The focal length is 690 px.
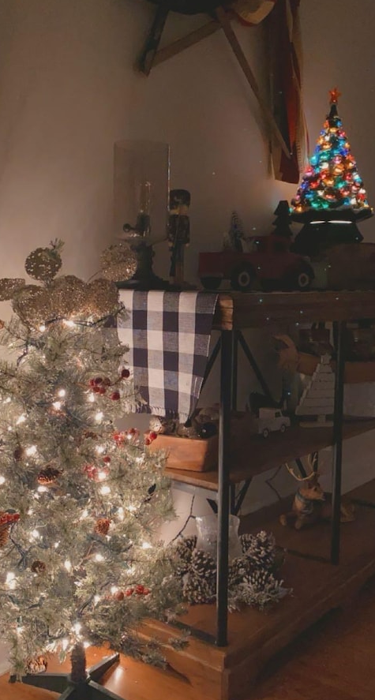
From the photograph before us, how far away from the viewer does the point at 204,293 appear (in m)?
1.69

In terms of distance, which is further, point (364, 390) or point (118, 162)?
point (364, 390)

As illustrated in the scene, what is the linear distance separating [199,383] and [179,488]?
1.48 ft

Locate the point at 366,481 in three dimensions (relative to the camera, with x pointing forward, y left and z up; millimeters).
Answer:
(3472, -895, -656)

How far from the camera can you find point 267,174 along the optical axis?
278 cm

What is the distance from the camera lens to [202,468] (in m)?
1.90

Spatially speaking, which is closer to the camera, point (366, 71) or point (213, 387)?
point (213, 387)

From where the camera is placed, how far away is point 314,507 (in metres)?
2.67

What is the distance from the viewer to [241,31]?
2.59m

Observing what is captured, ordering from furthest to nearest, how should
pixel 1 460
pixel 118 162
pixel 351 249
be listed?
pixel 351 249, pixel 118 162, pixel 1 460

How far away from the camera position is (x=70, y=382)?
5.21ft

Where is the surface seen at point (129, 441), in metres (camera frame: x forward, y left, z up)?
(1.74, 0.15, -0.23)

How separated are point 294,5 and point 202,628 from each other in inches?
90.6

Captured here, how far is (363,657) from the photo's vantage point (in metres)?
2.00

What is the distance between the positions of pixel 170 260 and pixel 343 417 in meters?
0.92

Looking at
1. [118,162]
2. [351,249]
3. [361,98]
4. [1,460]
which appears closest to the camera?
[1,460]

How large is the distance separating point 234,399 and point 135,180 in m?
0.97

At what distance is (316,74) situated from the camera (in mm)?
3031

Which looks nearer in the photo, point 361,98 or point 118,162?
point 118,162

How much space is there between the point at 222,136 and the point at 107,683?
184 centimetres

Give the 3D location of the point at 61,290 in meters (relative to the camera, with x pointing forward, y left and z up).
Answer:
(1.58, 0.29, 0.13)

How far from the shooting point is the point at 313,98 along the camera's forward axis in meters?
3.03

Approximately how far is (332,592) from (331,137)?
1698mm
